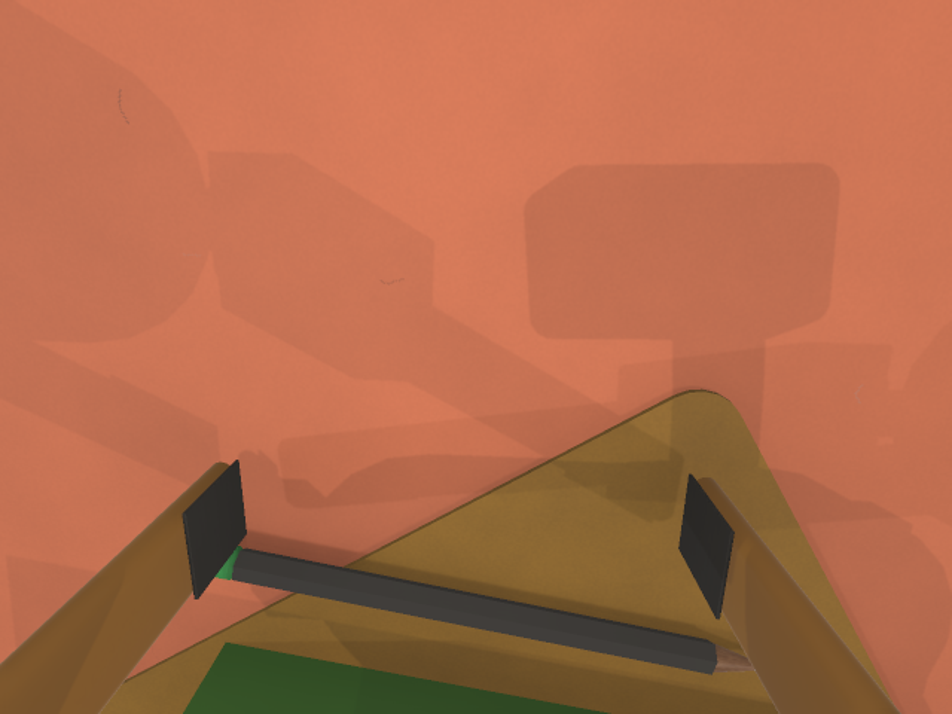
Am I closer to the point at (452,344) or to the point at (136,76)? The point at (452,344)
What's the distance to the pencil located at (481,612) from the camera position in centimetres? 12.8 cm
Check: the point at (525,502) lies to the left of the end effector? No
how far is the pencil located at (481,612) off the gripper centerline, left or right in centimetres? 0.4 cm to the right
